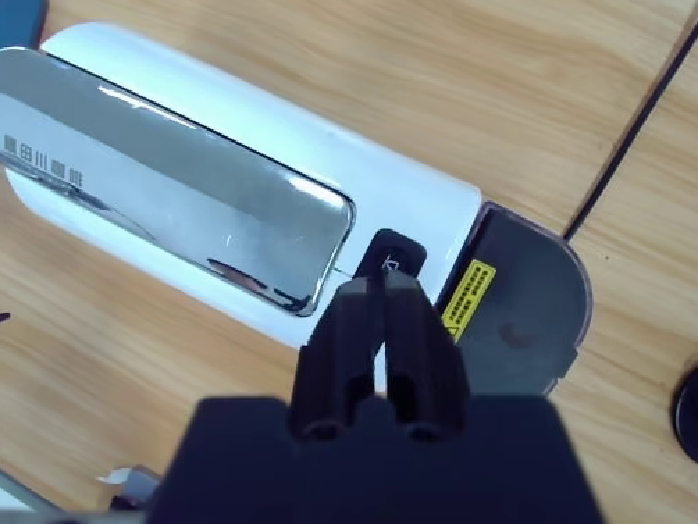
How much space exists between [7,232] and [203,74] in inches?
16.00

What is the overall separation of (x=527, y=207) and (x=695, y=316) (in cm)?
16.4

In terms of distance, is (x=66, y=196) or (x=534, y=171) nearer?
(x=66, y=196)

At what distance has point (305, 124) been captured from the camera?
0.566 ft

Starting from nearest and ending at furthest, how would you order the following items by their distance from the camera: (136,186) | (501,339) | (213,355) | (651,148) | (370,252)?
1. (370,252)
2. (136,186)
3. (501,339)
4. (651,148)
5. (213,355)

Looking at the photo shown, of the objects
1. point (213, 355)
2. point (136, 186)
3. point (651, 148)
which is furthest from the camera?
point (213, 355)

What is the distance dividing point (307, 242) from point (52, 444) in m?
0.49

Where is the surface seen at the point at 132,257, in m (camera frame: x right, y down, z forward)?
(-0.094, -0.001, 0.186)

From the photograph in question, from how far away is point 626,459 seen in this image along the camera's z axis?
333mm

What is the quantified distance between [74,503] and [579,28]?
2.250 feet

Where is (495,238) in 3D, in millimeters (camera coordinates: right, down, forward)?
(68, -11, 189)

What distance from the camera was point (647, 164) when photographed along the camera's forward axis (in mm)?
321

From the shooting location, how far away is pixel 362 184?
15.6 cm

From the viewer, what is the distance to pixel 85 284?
438 mm

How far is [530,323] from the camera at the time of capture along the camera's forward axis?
188 millimetres

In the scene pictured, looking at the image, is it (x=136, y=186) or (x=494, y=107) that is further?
(x=494, y=107)

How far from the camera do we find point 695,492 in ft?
1.05

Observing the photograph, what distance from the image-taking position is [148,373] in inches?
16.88

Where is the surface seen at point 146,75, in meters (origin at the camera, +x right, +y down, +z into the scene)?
(-0.080, -0.073, 0.176)

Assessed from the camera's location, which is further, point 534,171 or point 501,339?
point 534,171

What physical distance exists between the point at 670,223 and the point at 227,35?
0.41 metres

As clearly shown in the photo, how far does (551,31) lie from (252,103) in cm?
28.0

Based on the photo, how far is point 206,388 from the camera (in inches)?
16.37
